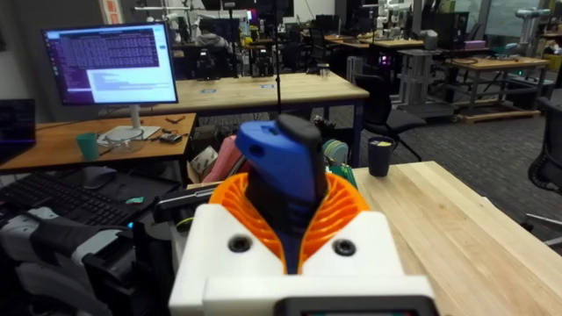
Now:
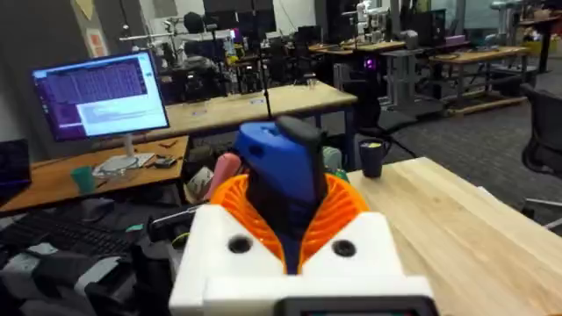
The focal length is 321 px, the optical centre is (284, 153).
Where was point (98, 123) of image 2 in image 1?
[107, 91]
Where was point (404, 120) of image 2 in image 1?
[413, 121]
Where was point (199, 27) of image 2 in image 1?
[216, 4]
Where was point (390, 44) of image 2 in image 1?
[408, 42]
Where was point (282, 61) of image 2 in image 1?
[296, 48]
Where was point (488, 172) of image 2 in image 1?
[491, 182]
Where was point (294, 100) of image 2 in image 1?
[305, 89]
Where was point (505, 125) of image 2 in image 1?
[514, 137]
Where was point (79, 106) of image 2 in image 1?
[89, 72]
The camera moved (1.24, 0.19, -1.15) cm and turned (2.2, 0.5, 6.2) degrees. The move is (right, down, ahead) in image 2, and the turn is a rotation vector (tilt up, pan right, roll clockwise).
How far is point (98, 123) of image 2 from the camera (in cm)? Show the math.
Match in image 1: (107, 91)
Lens distortion: small
Corrected for the turn = (107, 91) rotated by (-2.2, -0.5, -6.2) degrees = (99, 123)
Disparity in x = 99 - 98 = 1 px, too small to triangulate
Depth ~ 155.5 cm
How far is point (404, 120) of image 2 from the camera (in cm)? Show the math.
Match in image 1: (413, 121)
Lens distortion: small
Corrected for the turn = (413, 121) rotated by (-2.2, -0.5, -6.2) degrees = (406, 120)
Disparity in x = 406 - 404 = 2 px, too small to triangulate
Depth ~ 264.4 cm
